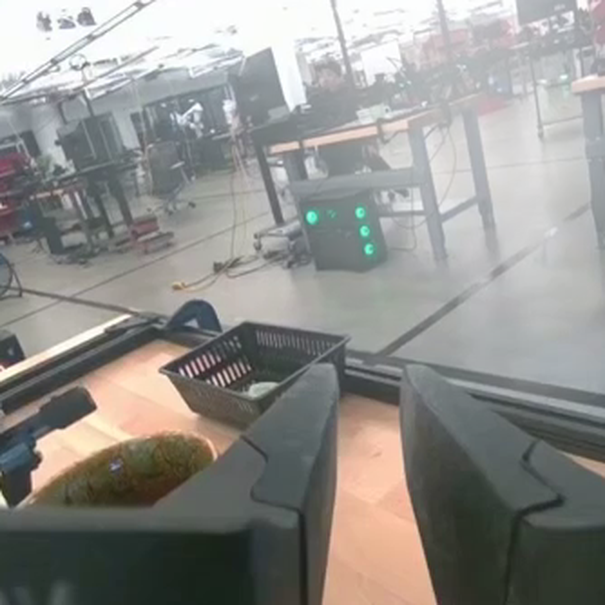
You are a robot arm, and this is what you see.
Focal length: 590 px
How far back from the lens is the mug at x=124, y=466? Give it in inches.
Estimated at 11.8 inches.
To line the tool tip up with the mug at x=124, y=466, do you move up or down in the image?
Head down to aim at the mug at x=124, y=466.
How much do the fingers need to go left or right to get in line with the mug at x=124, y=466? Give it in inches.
It's 4.2 inches to the left.
